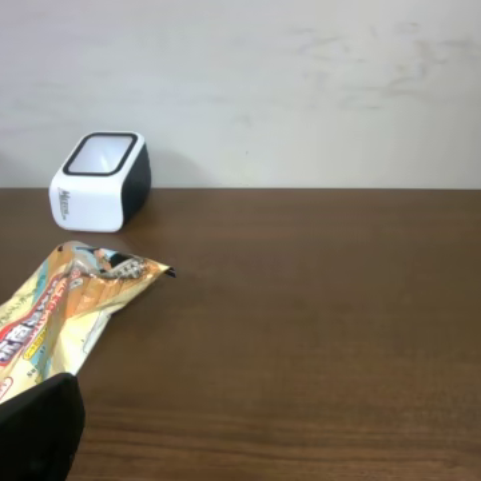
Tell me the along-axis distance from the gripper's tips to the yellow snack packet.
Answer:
Approx. 18.3 cm.
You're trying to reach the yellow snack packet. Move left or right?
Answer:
For the yellow snack packet, it's left.
